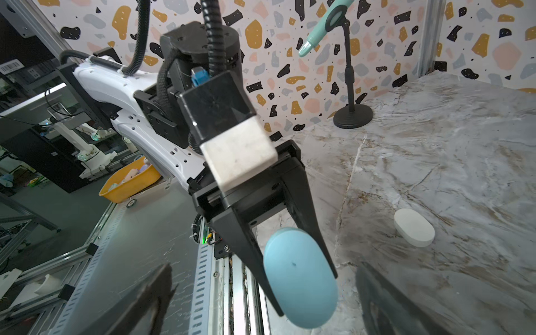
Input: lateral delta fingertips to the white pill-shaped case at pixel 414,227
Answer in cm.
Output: Roughly 24 centimetres right.
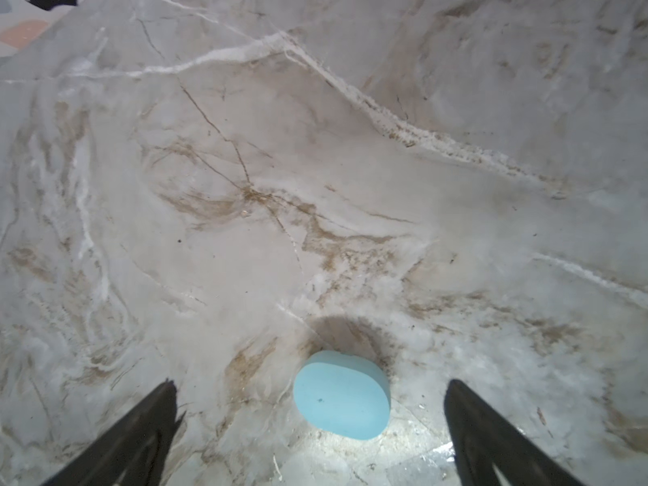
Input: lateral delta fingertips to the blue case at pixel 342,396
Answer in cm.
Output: Roughly 2 centimetres right.
